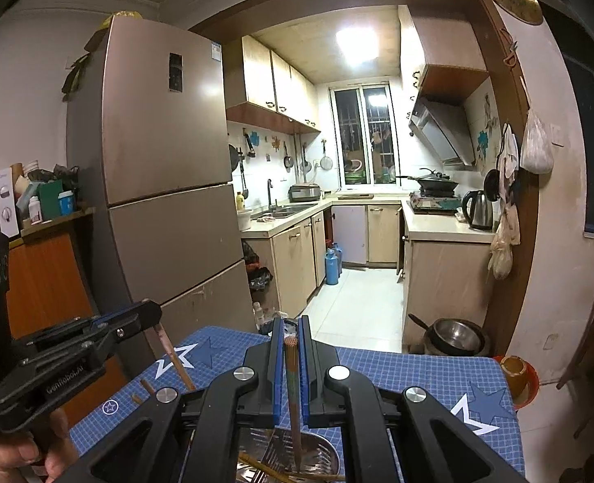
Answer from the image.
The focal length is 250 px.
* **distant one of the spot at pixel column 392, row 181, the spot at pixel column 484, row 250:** The spot at pixel column 392, row 181.
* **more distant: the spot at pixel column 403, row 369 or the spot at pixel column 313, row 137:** The spot at pixel column 313, row 137.
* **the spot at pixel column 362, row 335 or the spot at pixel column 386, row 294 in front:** The spot at pixel column 362, row 335.
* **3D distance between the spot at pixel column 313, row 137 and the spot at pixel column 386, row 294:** 6.9 feet.
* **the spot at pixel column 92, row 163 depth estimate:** 1.9 feet.
